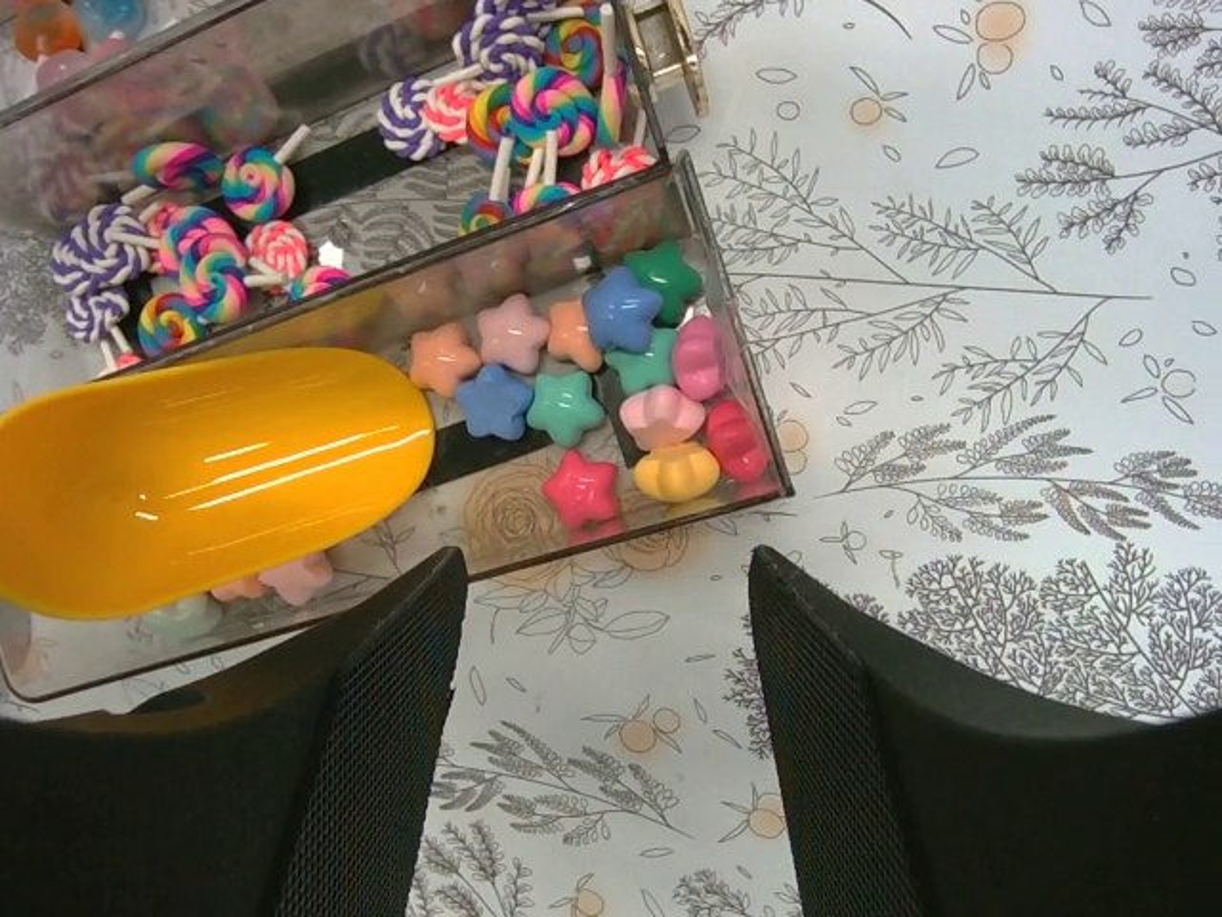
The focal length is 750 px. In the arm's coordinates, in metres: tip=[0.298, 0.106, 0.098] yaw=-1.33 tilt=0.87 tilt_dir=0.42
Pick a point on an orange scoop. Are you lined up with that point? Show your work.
Orange scoop: at (163, 486)
Spot straight below the gripper: (658, 526)
Error right in the image ≈ -0.135 m
Error up in the image ≈ 0.012 m
Image right, in the arm's axes = (cos(yaw), sin(yaw)) = (cos(-1.33), sin(-1.33)) = (0.238, -0.971)
Image up, in the arm's axes = (-sin(yaw), cos(yaw)) = (0.971, 0.238)
Move = error right · image right + error up · image up = -0.135 · (0.238, -0.971) + 0.012 · (0.971, 0.238) = (-0.020, 0.134) m
New position = tip + move = (0.298, 0.106) + (-0.020, 0.134) = (0.278, 0.240) m
Length of the move = √((-0.020)² + 0.134²) = 0.135 m
Lined up (within 0.02 m)? 0.135 ≥ 0.02, so no
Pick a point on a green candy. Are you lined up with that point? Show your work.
Green candy: at (659, 268)
Spot straight below the gripper: (658, 526)
Error right in the image ≈ 0.001 m
Error up in the image ≈ 0.074 m
Image right, in the arm's axes = (cos(yaw), sin(yaw)) = (cos(-1.33), sin(-1.33)) = (0.238, -0.971)
Image up, in the arm's axes = (-sin(yaw), cos(yaw)) = (0.971, 0.238)
Move = error right · image right + error up · image up = 0.001 · (0.238, -0.971) + 0.074 · (0.971, 0.238) = (0.072, 0.017) m
New position = tip + move = (0.298, 0.106) + (0.072, 0.017) = (0.370, 0.123) m
Length of the move = √(0.072² + 0.017²) = 0.074 m
Lined up (within 0.02 m)? 0.074 ≥ 0.02, so no
